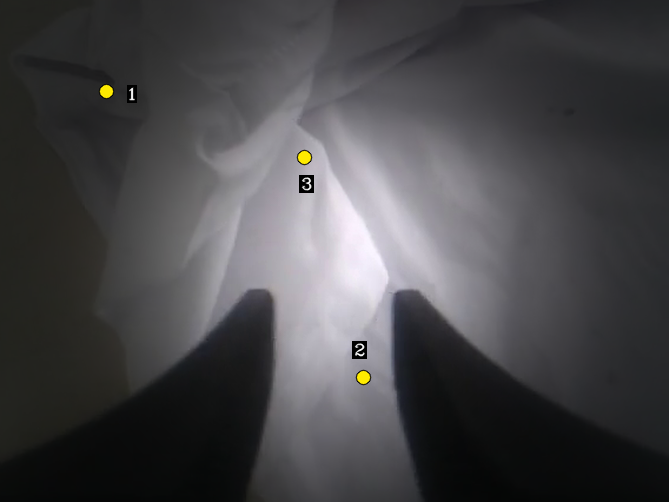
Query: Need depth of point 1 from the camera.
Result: 9.5 inches.
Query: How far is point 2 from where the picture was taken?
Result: 9.4 inches.
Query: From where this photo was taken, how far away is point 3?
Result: 9.7 inches.
